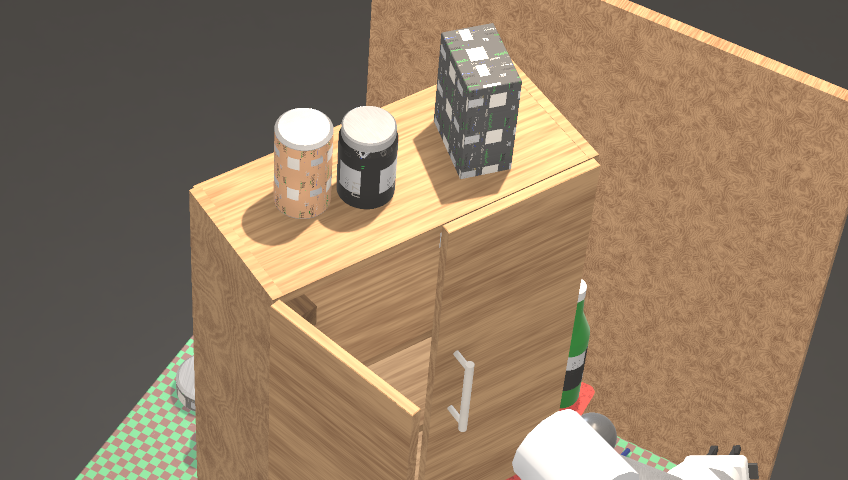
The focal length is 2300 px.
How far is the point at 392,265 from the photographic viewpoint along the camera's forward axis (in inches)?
112.26

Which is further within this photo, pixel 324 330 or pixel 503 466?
pixel 503 466

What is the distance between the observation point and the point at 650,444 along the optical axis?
377.5 centimetres

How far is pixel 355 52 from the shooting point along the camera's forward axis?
15.351ft

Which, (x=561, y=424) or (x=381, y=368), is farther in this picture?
(x=381, y=368)

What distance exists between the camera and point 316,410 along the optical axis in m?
2.61

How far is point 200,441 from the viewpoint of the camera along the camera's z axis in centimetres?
300.7

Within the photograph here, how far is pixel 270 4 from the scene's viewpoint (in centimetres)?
475.8

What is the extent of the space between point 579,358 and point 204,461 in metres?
0.53

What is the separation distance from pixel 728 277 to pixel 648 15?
46.9cm

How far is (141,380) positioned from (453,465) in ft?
3.96

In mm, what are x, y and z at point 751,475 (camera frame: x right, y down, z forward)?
(426, 306, 2994)

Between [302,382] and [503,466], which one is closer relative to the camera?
[302,382]

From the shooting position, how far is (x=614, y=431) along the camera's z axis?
313.5 centimetres

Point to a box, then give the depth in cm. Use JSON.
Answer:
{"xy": [477, 100], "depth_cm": 259.8}

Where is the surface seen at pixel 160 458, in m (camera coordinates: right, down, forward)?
(-0.358, 0.297, 3.125)

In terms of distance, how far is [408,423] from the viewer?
247.6 cm

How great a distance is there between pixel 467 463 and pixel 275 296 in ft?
1.89

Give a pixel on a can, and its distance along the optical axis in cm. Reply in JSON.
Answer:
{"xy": [303, 162], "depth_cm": 256.1}
